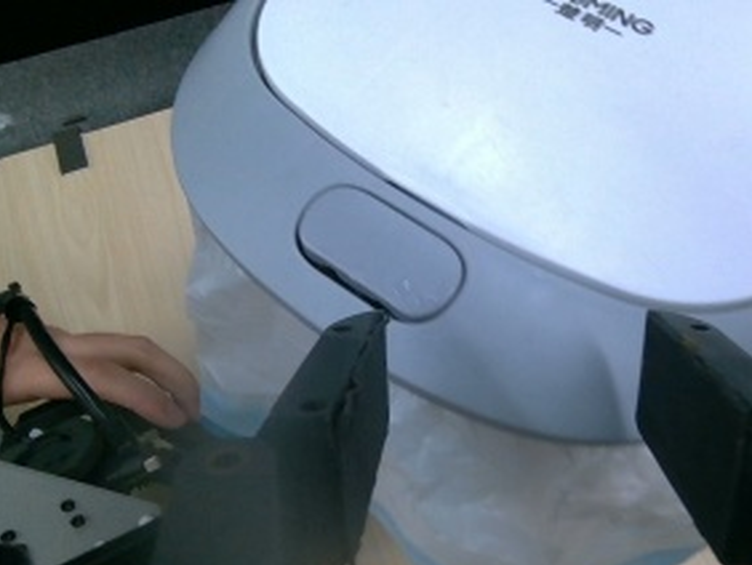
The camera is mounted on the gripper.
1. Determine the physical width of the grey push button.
2.1 cm
